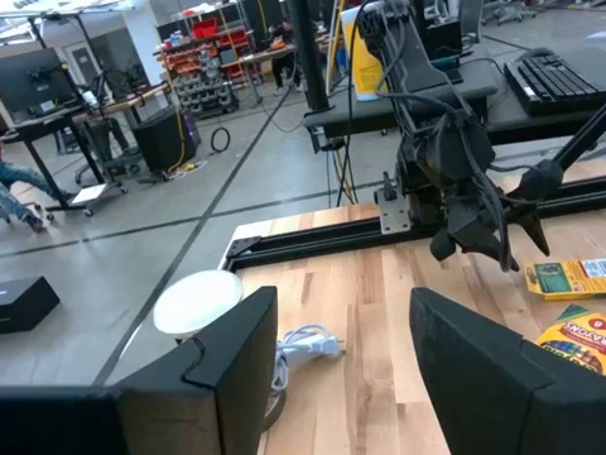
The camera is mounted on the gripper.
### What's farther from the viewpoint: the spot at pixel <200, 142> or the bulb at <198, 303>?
spot at pixel <200, 142>

